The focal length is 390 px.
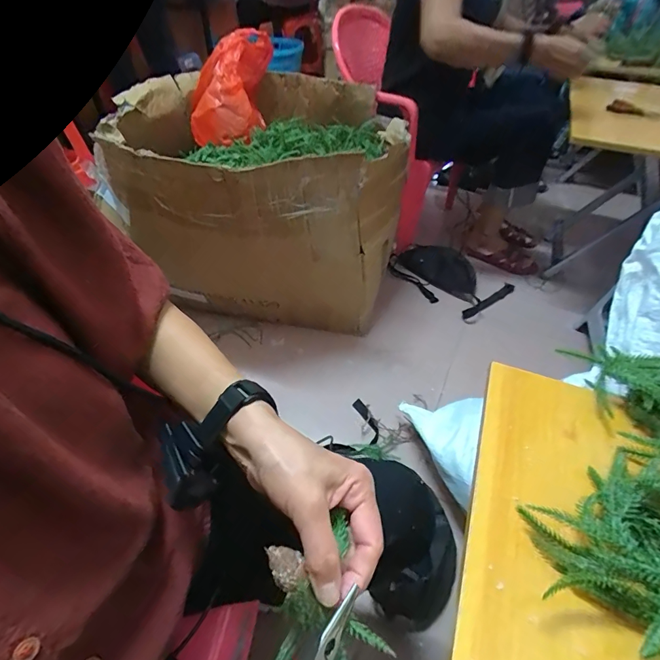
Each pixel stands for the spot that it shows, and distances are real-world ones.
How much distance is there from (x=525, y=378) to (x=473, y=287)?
39.42 inches

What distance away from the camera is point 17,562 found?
0.742ft

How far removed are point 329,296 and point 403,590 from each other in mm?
655

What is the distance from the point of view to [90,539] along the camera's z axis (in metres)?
0.258

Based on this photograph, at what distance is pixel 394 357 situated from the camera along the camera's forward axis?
1108 mm

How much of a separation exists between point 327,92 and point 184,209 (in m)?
0.624

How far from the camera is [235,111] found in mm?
1103

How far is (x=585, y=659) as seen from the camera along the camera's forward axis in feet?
0.835

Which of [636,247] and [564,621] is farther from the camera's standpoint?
[636,247]

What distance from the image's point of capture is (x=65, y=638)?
23.9 cm

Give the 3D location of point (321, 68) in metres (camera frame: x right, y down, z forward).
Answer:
(-0.055, -1.630, 2.432)

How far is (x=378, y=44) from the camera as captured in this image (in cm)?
118.3

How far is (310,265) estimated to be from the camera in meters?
0.960

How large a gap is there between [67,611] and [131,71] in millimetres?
1929

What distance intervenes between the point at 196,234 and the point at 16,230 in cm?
65.4

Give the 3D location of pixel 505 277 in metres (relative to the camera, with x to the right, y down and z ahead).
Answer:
(0.612, -0.181, 1.358)

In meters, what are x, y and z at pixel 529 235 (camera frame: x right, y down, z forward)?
(0.766, -0.363, 1.500)

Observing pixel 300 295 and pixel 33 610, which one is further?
pixel 300 295

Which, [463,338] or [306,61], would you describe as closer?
[463,338]

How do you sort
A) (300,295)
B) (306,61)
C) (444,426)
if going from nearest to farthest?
(444,426) < (300,295) < (306,61)

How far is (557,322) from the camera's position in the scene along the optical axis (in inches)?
46.26

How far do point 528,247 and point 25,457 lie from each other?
5.309ft

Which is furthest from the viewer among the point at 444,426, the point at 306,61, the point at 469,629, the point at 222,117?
the point at 306,61
